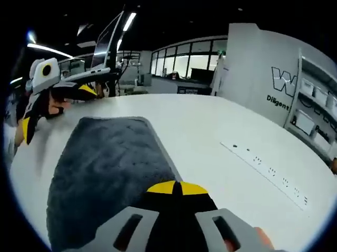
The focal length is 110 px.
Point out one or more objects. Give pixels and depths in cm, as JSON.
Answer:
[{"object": "towel", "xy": [105, 168], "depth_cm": 11.6}]

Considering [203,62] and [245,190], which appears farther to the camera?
[203,62]

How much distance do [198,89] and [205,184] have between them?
234.2 centimetres

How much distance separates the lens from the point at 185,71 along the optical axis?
4.033m

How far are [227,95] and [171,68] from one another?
3606 millimetres

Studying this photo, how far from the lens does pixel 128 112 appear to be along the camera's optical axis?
305mm

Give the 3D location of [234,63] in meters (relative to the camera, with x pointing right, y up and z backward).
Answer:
(1.286, 1.466, -1.828)

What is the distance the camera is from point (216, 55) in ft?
8.829

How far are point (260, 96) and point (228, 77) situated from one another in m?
0.830

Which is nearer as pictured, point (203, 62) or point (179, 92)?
point (179, 92)

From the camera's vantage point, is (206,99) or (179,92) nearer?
(206,99)

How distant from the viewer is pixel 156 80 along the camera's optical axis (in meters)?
2.485

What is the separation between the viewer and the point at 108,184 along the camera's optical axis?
0.097m

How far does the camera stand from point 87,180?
91 millimetres

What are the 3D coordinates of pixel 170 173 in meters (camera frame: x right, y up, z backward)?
(-0.006, -0.052, -0.130)

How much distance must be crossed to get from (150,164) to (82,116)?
11.32 inches

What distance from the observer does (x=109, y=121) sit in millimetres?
200

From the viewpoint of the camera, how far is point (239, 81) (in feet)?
6.284
